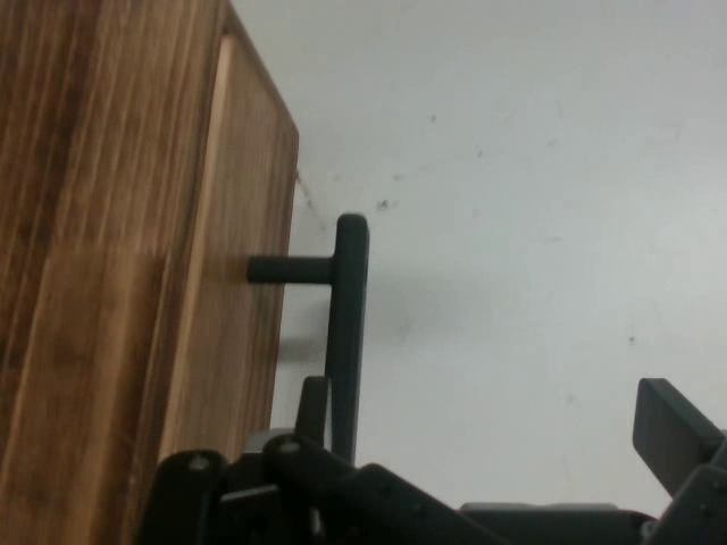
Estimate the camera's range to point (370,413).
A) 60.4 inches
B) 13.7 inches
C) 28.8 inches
B) 13.7 inches
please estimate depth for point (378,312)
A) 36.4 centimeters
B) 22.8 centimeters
A) 36.4 centimeters
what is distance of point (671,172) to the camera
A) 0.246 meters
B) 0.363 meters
B) 0.363 meters
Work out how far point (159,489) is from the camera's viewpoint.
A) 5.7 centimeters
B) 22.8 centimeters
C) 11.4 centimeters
C) 11.4 centimeters
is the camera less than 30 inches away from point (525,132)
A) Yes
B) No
A) Yes
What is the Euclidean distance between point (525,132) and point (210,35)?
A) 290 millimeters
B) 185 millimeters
B) 185 millimeters
